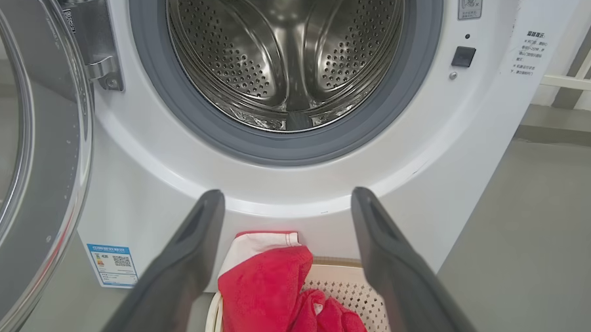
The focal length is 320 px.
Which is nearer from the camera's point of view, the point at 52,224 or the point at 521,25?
the point at 52,224

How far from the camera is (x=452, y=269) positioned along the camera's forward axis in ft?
2.26

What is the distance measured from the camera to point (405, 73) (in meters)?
0.36

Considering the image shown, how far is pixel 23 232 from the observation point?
9.05 inches

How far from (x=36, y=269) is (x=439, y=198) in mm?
451

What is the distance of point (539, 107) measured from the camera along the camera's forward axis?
1.36m

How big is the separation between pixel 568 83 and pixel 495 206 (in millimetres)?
838

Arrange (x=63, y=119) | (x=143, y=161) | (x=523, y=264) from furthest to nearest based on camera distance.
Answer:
1. (x=523, y=264)
2. (x=143, y=161)
3. (x=63, y=119)

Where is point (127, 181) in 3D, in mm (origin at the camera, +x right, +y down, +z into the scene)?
(-226, 20, 424)

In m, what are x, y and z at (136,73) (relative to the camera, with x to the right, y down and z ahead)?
(-0.181, -0.106, 0.351)

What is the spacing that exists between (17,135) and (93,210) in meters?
0.24

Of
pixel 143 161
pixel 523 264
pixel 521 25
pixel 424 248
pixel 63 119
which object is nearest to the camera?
pixel 63 119

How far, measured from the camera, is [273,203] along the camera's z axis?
0.47 m

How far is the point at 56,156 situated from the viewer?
23.6 centimetres

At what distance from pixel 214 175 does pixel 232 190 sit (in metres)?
0.04

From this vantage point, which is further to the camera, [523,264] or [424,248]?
[523,264]

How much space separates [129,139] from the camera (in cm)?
39.7

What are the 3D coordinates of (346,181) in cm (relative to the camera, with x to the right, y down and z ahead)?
(7.2, 2.1, 45.6)

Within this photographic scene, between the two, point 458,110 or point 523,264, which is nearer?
point 458,110

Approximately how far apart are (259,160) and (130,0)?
0.24 meters

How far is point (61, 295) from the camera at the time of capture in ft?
1.89

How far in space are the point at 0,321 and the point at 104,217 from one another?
29.8cm

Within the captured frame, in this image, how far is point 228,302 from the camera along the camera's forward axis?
17.52 inches
